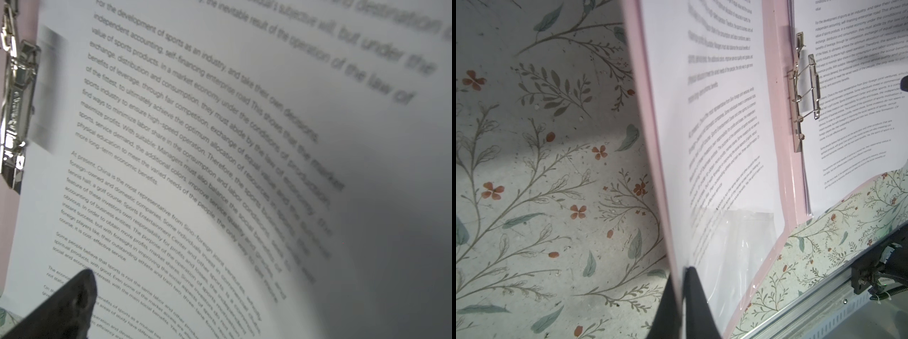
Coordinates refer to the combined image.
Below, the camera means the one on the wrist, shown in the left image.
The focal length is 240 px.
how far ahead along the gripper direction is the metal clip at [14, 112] 79 mm
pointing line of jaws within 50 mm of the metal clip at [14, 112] no
